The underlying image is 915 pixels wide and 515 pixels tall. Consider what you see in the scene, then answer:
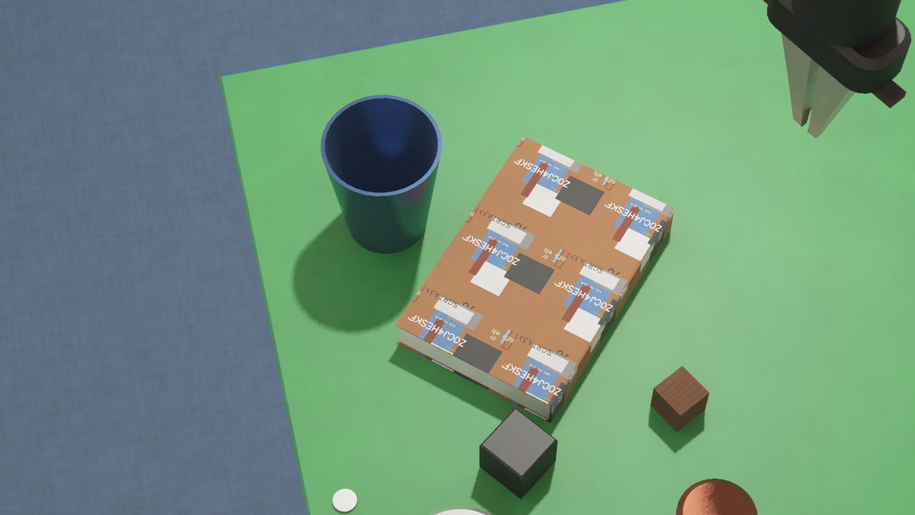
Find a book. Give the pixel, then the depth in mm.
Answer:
(535, 278), 1424 mm

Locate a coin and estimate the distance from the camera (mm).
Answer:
(344, 500), 1364 mm

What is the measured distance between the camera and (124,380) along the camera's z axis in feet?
7.310

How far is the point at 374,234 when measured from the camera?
4.713ft

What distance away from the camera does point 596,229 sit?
1446 mm

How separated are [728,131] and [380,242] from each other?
30.3 cm

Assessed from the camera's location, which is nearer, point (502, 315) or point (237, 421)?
point (502, 315)

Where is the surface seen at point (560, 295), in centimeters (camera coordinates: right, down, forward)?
(7.8, 2.9, 141.6)

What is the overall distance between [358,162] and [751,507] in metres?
0.433

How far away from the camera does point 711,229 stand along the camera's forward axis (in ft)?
4.850

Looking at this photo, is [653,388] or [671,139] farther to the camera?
[671,139]

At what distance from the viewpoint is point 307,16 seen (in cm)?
249.8

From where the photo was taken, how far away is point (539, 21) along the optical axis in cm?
158.2

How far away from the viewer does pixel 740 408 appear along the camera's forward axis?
1401 millimetres

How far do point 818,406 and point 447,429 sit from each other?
278 mm

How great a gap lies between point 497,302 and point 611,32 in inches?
11.52

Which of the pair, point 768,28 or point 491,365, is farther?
point 768,28

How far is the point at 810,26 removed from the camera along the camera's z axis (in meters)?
1.046

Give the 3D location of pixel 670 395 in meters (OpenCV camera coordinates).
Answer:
(0.156, 0.101, 1.374)
